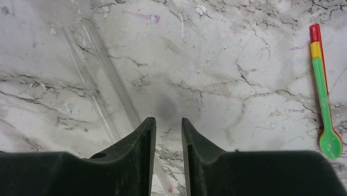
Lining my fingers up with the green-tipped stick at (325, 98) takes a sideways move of 5.4 inches to the right.
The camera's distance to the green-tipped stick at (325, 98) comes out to 6.0 inches.
